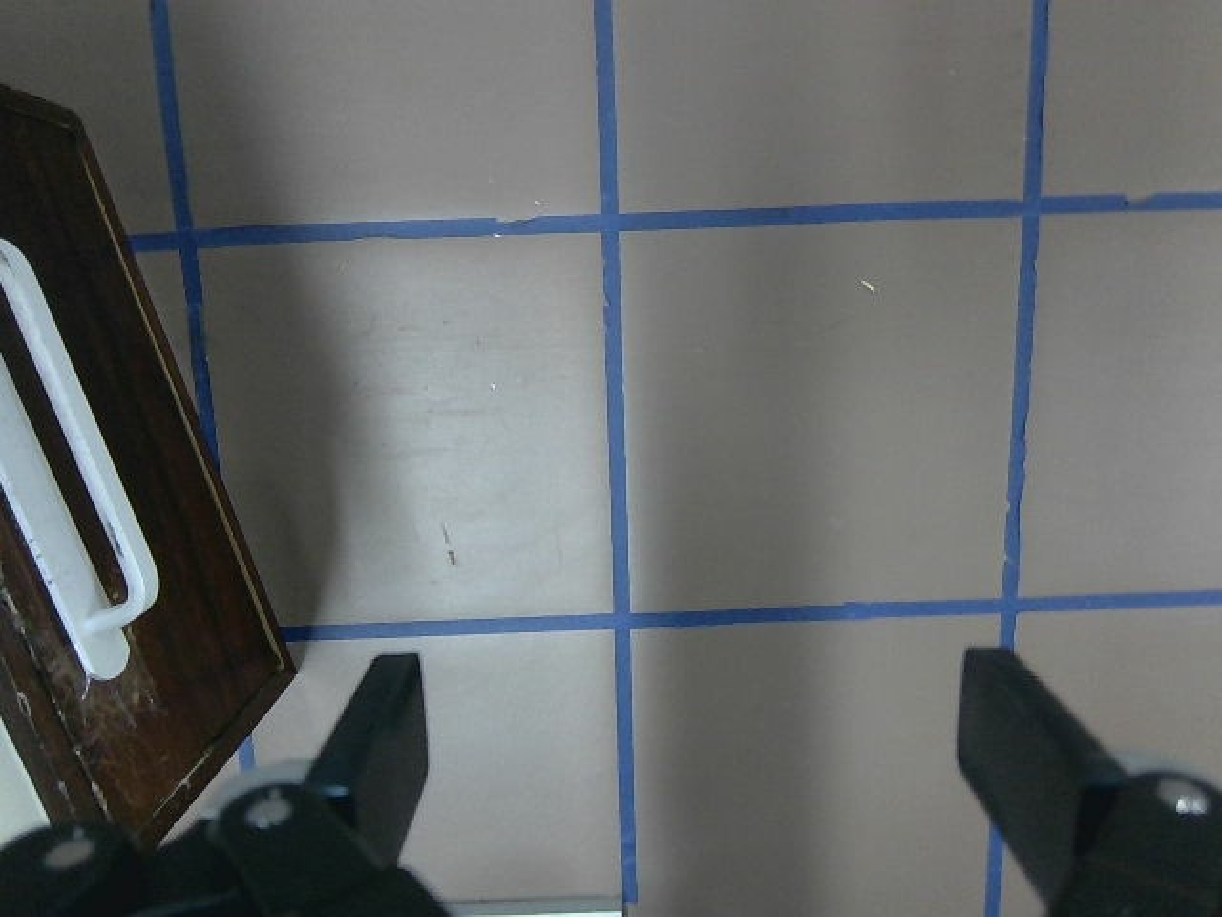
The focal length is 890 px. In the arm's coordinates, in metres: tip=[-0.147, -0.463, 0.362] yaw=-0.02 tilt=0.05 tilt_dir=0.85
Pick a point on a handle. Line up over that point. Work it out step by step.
Handle: pixel (96, 621)
Going straight down, the gripper lands at: (641, 417)
Error right in the image: about -0.223 m
Error up in the image: about -0.056 m
Image right, in the arm's axes = (cos(yaw), sin(yaw)) = (cos(-0.02), sin(-0.02)) = (1.000, -0.020)
Image up, in the arm's axes = (-sin(yaw), cos(yaw)) = (0.020, 1.000)
Move = error right * image right + error up * image up = -0.223 * (1.000, -0.020) + (-0.056) * (0.020, 1.000) = (-0.224, -0.052) m
New position = tip + move = (-0.147, -0.463) + (-0.224, -0.052) = (-0.371, -0.515) m
Length of the move = sqrt((-0.224)^2 + (-0.052)^2) = 0.230 m
Lined up before the move (within 0.02 m)? 0.230 >= 0.02, so no
